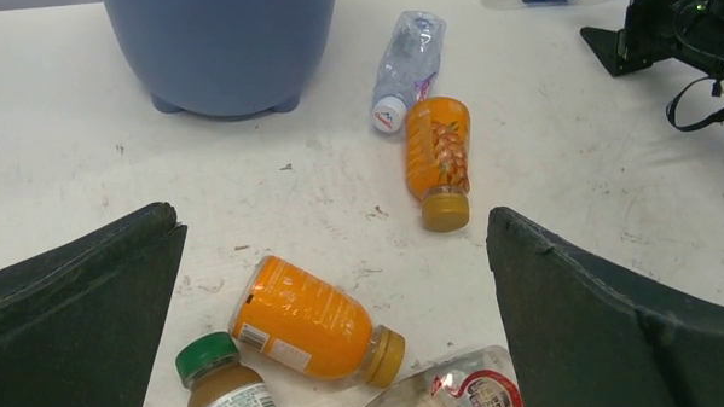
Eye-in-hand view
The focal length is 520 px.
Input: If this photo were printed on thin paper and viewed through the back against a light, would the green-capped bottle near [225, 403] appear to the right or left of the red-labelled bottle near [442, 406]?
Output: right
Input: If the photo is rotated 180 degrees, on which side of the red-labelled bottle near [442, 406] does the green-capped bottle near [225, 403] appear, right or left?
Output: right
